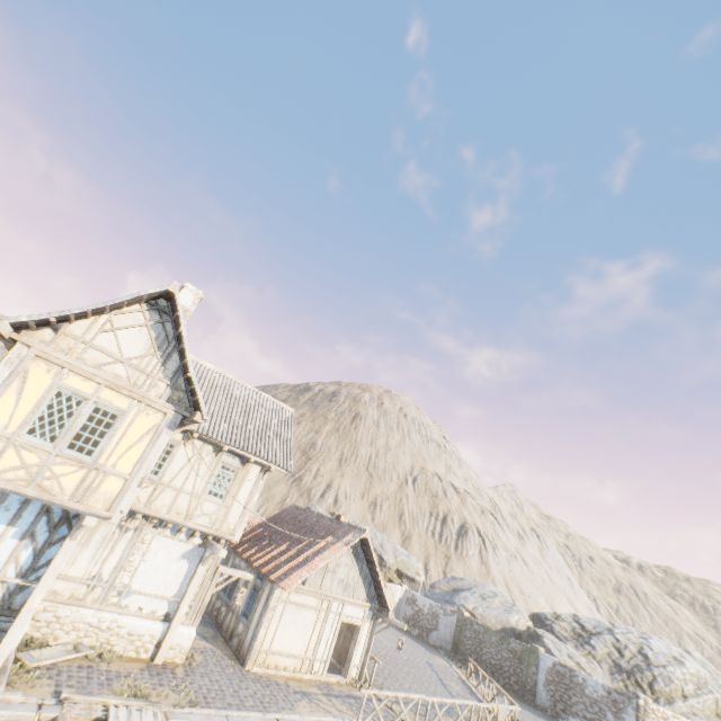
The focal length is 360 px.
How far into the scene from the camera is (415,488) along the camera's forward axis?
72250 millimetres

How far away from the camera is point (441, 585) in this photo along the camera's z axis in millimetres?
37000

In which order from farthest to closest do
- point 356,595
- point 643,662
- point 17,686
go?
point 643,662, point 356,595, point 17,686

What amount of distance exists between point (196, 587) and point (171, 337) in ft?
29.6

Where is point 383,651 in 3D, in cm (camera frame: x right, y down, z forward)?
(146, 1842, 2280)

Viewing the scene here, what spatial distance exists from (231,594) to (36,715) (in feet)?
32.3

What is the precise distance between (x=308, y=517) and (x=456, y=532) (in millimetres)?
50564

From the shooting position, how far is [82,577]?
37.4 ft

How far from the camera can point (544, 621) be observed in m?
32.2

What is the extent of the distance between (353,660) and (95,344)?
16880mm

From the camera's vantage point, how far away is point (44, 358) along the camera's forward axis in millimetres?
8867

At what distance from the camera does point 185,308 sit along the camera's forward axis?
1152cm

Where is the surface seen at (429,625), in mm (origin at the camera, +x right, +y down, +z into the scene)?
(5964, 22837, 31031)

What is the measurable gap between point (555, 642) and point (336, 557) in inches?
912

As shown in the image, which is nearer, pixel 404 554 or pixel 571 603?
pixel 404 554

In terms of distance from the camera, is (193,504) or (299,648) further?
(299,648)

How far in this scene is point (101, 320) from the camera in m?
9.66

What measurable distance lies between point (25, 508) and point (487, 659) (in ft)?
103

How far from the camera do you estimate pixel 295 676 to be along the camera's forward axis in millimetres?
14648

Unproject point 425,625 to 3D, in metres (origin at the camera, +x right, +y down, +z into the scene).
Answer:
(5.61, 22.98, 31.22)

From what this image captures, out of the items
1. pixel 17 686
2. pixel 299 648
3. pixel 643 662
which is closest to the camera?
pixel 17 686

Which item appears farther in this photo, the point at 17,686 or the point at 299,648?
the point at 299,648

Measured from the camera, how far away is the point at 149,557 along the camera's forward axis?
1252 cm
